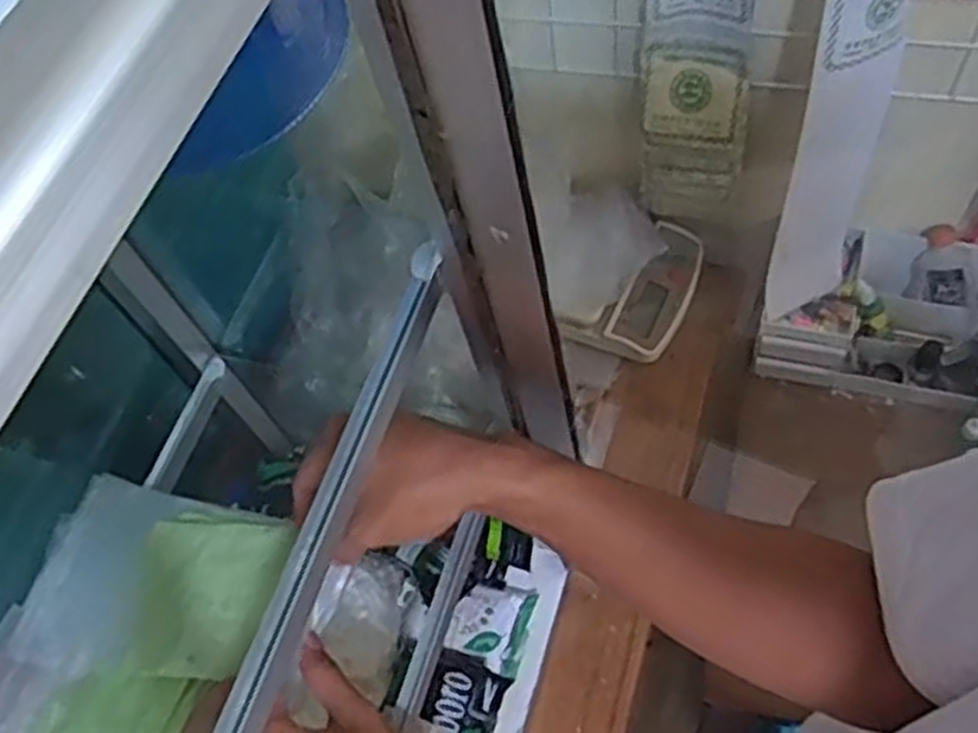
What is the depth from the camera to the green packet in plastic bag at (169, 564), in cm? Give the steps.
Edges: (41, 567), (259, 624)
True size across the line of sight ≈ 14.2 cm
Apparent size = √((259 − 41)² + (624 − 567)²) = 225 px
Focal length ≈ 900 px
Distance = focal length × true size ÷ apparent size = 900 × 14.2 ÷ 225 = 56.8 cm
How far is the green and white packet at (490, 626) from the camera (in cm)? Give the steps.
Edges: (515, 588), (491, 672)
True size across the line of sight ≈ 7.4 cm
Apparent size = √((515 − 491)² + (672 − 588)²) = 87 px
Distance = focal length × true size ÷ apparent size = 900 × 7.4 ÷ 87 = 76.6 cm
